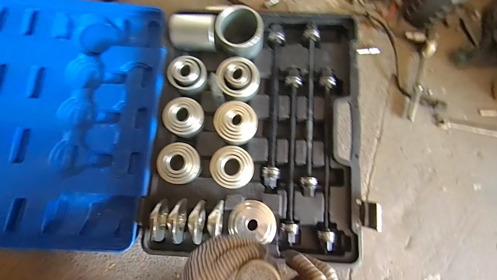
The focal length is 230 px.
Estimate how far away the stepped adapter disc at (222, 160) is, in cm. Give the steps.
Endpoints: (209, 167), (254, 167)
Physical size ≈ 8.5 cm
Size in pixels = 254 − 209 = 45 px
Depth = focal length × physical size / size in pixels = 230 × 8.5 / 45 = 43.4 cm
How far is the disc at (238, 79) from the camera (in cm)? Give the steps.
Endpoints: (238, 56), (238, 100)
Physical size ≈ 8.7 cm
Size in pixels = 100 − 56 = 44 px
Depth = focal length × physical size / size in pixels = 230 × 8.7 / 44 = 45.5 cm
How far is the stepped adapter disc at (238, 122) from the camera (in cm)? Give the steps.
Endpoints: (212, 122), (258, 122)
Physical size ≈ 8.8 cm
Size in pixels = 258 − 212 = 46 px
Depth = focal length × physical size / size in pixels = 230 × 8.8 / 46 = 44.0 cm
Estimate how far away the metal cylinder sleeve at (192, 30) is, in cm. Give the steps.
Endpoints: (168, 32), (213, 32)
Physical size ≈ 9.2 cm
Size in pixels = 213 − 168 = 45 px
Depth = focal length × physical size / size in pixels = 230 × 9.2 / 45 = 47.0 cm
